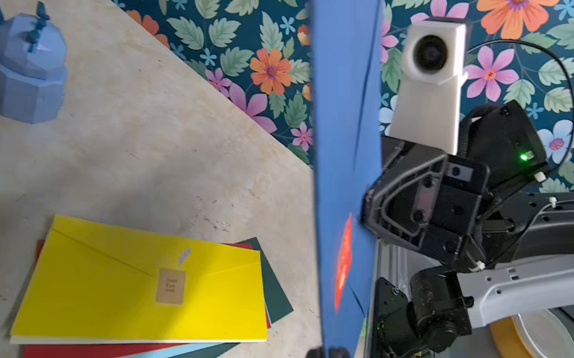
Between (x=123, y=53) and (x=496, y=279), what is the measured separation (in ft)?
2.09

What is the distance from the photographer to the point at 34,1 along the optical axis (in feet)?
1.73

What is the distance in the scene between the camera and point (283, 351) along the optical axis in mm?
386

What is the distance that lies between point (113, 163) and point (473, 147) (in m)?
0.41

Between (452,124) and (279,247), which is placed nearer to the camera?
(452,124)

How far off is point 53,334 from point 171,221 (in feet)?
0.50

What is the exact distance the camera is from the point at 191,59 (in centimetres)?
69.8

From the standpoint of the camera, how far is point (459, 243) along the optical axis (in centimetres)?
19.0

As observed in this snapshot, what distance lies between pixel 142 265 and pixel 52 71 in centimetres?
21.4

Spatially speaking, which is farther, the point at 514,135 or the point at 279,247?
the point at 279,247

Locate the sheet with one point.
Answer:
[348,95]

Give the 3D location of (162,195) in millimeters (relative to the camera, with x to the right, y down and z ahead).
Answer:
(-154, 20, 433)

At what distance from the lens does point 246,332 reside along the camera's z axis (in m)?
0.37

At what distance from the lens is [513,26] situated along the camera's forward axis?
475 millimetres

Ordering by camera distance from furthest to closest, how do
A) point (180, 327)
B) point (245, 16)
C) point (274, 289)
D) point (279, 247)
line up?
point (245, 16) → point (279, 247) → point (274, 289) → point (180, 327)

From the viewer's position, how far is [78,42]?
0.52 m

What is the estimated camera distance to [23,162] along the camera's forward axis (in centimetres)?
36.9

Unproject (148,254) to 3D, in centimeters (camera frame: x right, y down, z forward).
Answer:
(-14.8, 7.8, 37.3)
